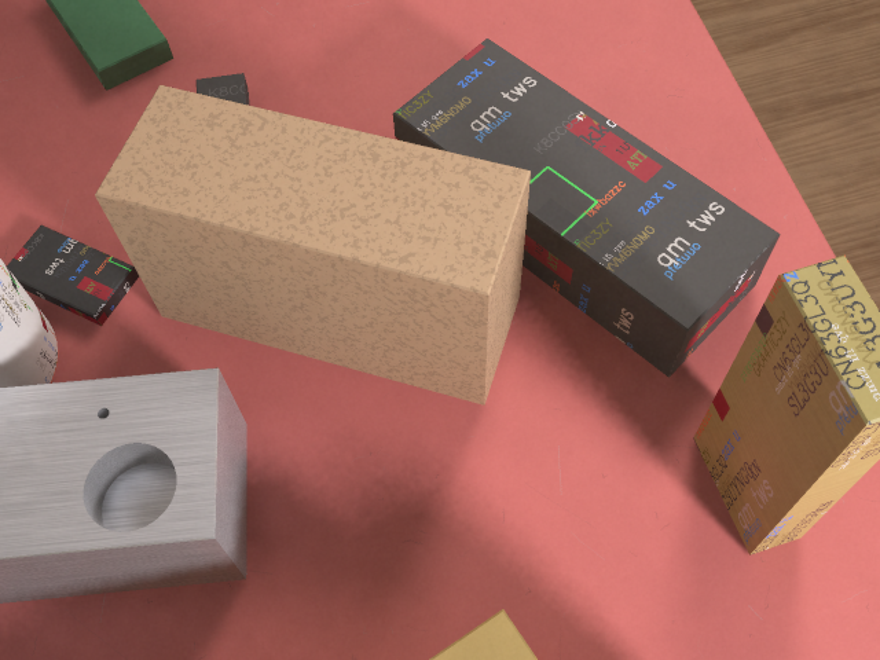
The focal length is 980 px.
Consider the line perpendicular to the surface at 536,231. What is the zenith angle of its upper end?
90 deg.
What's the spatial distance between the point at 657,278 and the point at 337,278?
5.4 inches.
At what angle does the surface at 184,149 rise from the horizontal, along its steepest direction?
0 deg.
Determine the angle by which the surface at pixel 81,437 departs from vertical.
90 deg.
